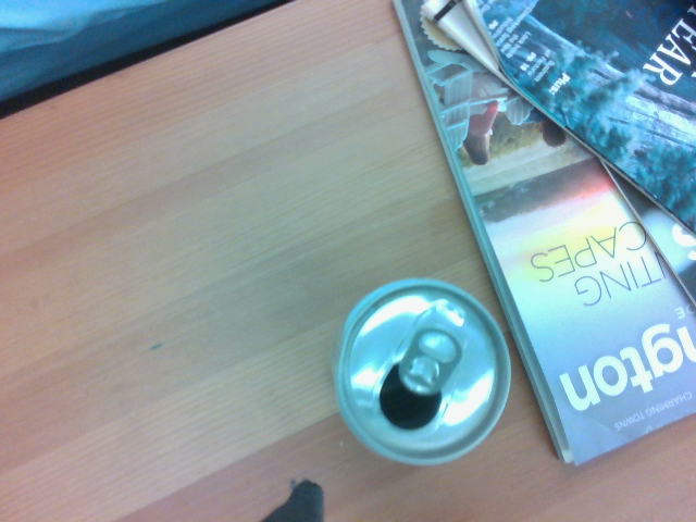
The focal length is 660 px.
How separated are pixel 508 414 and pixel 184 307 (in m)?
0.174

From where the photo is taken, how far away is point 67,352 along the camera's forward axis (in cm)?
33.3

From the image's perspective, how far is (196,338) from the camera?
0.337m

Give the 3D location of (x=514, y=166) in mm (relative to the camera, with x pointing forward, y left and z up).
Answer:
(347, -87, 46)

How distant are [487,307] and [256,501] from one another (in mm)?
152

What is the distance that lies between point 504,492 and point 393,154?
182 millimetres

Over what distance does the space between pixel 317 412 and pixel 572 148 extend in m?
0.191

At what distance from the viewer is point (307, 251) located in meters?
0.347

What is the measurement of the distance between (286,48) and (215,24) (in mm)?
41

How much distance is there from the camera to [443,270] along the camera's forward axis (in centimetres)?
34.8

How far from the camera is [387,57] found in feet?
1.197

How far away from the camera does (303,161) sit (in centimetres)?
35.4

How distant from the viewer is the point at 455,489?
13.01 inches

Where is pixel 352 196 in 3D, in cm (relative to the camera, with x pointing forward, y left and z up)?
(35.2, -0.2, 3.1)

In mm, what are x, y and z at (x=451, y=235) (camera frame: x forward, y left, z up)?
(351, -54, 10)

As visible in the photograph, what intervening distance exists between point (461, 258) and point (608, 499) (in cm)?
14.0

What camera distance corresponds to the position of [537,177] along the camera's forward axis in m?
0.347

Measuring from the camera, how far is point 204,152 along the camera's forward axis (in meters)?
0.353
